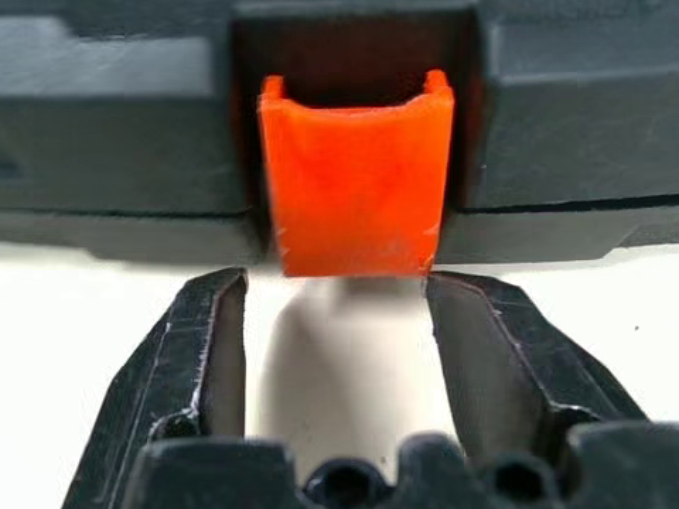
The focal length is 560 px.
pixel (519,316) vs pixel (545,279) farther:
pixel (545,279)
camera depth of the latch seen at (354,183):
3.3 inches
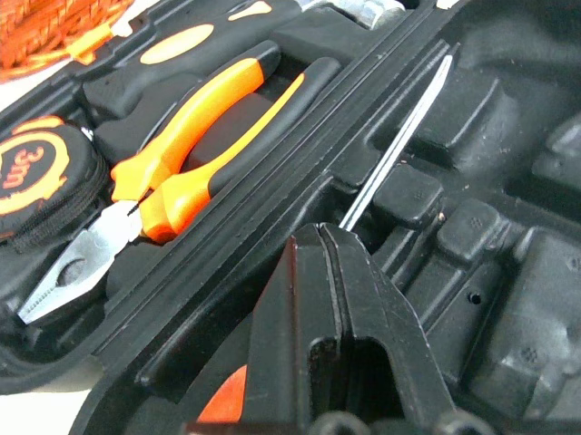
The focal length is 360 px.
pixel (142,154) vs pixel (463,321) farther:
pixel (142,154)
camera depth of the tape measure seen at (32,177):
4.9 inches
